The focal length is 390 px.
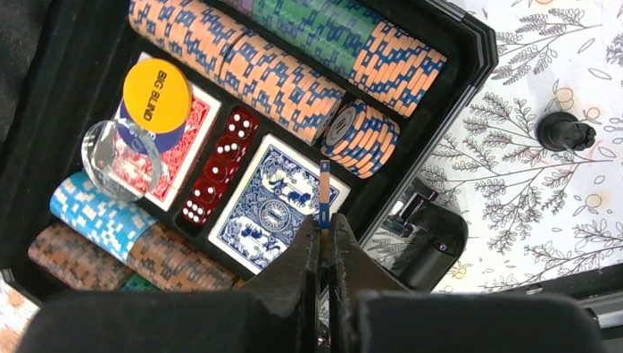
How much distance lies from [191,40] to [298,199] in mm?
115

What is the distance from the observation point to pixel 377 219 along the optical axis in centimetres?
21.8

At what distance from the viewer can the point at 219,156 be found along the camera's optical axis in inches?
10.38

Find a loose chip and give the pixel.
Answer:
[325,192]

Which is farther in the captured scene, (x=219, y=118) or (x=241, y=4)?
(x=219, y=118)

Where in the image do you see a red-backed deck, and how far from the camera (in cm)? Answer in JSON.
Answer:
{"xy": [173, 150], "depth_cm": 26.9}

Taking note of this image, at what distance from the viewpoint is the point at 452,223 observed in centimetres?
23.5

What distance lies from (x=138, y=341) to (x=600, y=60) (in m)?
0.27

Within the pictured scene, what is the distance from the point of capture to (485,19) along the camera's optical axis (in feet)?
0.75

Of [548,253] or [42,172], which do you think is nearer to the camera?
[548,253]

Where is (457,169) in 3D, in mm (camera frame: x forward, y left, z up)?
(250, -96, 5)

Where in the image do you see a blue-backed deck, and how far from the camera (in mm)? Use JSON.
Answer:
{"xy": [277, 204], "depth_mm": 258}

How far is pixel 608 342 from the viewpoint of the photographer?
9.42 inches

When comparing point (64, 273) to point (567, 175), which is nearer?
point (567, 175)

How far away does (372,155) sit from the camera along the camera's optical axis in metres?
0.22

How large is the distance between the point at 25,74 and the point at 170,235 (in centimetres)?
13.8

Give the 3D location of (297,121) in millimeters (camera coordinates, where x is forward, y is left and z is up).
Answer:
(223, 8, 31)

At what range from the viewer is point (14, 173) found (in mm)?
260

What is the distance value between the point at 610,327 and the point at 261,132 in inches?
10.41

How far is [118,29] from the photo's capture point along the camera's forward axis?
0.804ft
